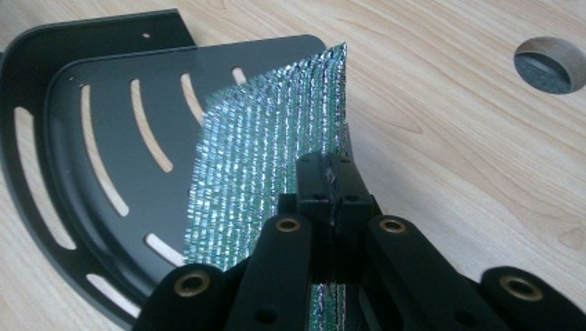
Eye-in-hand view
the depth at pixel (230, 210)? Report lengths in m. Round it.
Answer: The z-distance from the camera to pixel (230, 210) is 0.16 m.
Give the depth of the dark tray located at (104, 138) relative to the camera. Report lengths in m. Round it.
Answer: Measured from the camera, the dark tray located at (104, 138) is 0.22 m away.
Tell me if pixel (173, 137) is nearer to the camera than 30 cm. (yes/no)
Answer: yes
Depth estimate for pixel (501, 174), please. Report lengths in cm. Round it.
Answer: The range from the camera to pixel (501, 174) is 19 cm.
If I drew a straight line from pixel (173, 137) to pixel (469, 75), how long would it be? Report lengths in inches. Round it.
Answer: Between pixel (173, 137) and pixel (469, 75), the distance is 9 in.
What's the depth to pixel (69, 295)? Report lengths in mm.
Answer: In this image, the depth of pixel (69, 295) is roughly 185 mm.
